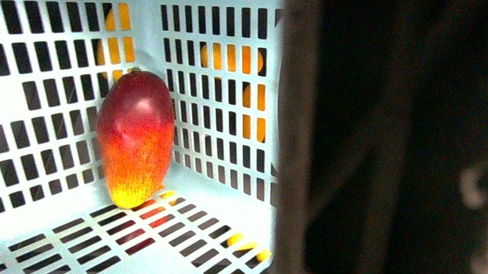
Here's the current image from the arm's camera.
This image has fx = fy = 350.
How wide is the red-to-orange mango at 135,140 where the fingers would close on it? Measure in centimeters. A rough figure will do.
Close to 6 cm.
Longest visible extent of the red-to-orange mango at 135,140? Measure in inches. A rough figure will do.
5 in end to end.
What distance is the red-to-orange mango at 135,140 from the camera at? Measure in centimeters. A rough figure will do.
Maybe 27 cm.
